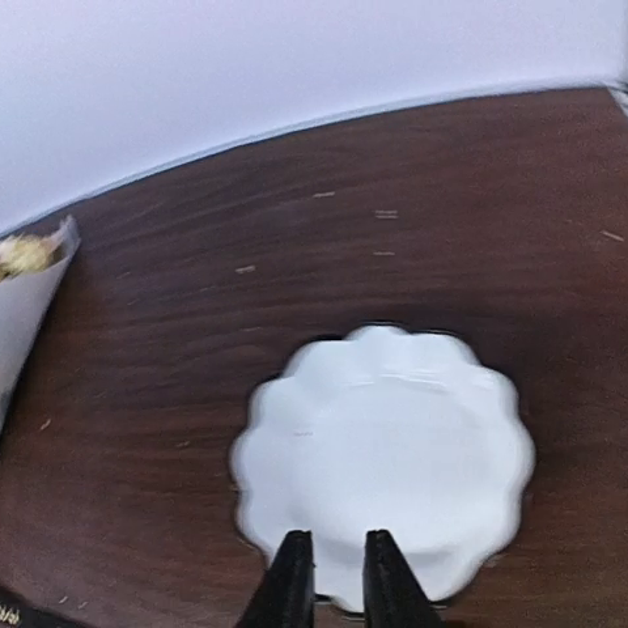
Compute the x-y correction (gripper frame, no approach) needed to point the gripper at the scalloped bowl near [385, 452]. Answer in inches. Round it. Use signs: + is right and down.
1, 3
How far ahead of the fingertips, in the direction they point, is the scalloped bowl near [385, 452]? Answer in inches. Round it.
4
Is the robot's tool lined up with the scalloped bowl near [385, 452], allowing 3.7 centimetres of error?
no
